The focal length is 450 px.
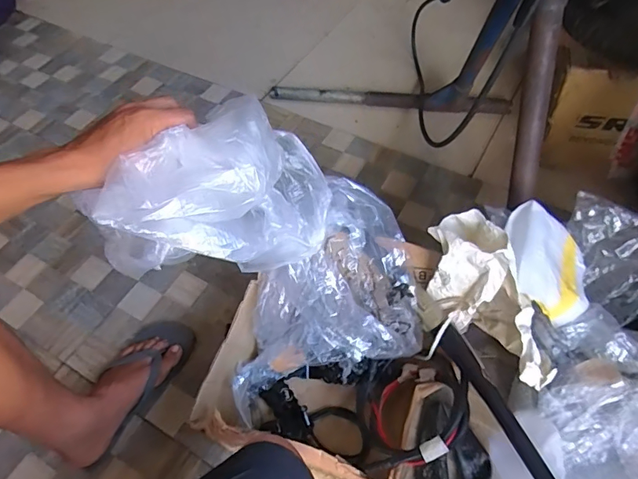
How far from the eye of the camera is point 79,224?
3.304 ft

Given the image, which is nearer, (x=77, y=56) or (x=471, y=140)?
(x=471, y=140)

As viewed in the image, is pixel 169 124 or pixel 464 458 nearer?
pixel 169 124

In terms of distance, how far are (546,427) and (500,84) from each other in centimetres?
91.1

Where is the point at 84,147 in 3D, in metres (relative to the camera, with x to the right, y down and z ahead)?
(-0.222, -0.087, 0.423)

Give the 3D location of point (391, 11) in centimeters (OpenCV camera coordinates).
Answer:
(24.4, -76.9, 150.6)

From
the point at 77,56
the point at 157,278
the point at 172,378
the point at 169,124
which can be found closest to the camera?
the point at 169,124

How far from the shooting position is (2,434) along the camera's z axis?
736mm

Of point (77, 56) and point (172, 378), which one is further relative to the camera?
point (77, 56)

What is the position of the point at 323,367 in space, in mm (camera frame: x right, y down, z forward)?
(8, 217, 753)

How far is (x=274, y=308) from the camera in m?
0.689

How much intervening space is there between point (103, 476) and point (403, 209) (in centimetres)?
76.6

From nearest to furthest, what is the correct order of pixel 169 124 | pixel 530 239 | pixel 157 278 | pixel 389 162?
pixel 169 124
pixel 530 239
pixel 157 278
pixel 389 162

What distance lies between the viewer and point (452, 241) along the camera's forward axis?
0.608 meters

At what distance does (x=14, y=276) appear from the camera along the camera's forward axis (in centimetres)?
94.2

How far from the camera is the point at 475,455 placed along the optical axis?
69.3 centimetres

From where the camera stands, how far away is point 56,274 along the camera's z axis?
930 mm

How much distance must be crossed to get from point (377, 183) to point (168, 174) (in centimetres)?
68.6

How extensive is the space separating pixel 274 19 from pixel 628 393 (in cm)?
153.1

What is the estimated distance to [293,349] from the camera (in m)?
0.725

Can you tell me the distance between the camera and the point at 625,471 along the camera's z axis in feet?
1.813

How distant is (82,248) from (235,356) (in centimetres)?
50.2

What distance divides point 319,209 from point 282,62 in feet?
4.015
